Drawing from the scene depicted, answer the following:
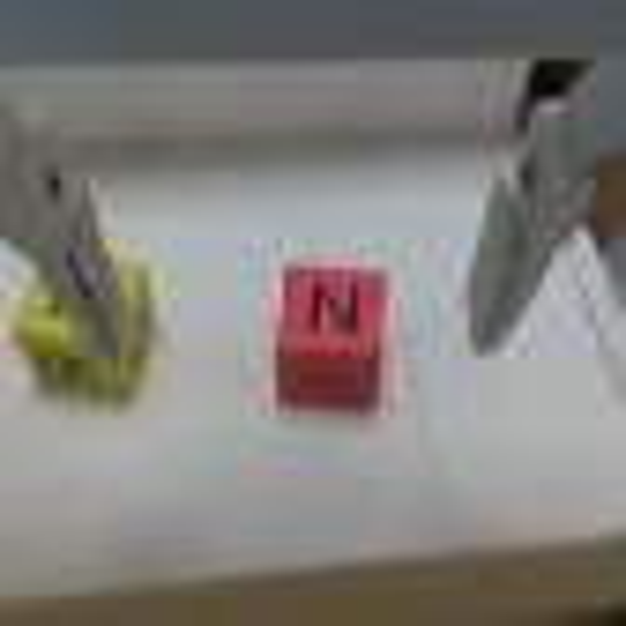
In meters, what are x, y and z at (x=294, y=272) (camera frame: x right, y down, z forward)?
(-0.009, -0.014, 0.265)

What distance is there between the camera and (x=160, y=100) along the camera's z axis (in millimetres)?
329

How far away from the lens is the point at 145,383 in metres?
0.28

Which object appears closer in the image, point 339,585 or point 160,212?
point 339,585

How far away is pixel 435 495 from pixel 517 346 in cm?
6.9

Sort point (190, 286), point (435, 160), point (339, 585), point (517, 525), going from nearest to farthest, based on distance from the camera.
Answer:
point (339, 585)
point (517, 525)
point (190, 286)
point (435, 160)

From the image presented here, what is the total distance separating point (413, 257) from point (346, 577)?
16.3 centimetres

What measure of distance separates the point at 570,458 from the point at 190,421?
0.427 feet

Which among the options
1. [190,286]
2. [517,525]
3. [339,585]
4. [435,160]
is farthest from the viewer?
[435,160]

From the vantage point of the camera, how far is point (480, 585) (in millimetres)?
177

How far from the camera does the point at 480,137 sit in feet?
1.17

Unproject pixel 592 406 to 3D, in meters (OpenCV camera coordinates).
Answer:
(0.097, 0.033, 0.280)

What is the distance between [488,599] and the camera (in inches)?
6.91

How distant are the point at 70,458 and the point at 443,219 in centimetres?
17.3

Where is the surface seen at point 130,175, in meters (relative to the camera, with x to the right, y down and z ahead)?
(-0.080, -0.059, 0.333)

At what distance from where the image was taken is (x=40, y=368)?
266mm

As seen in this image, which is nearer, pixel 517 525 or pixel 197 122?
pixel 517 525

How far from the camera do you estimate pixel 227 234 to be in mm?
317

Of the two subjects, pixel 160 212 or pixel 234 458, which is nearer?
pixel 234 458

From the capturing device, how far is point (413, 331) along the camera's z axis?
0.29 m

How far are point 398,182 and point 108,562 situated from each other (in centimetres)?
19.2

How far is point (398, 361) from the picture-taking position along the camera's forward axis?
287 millimetres

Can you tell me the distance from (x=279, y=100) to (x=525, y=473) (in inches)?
7.23
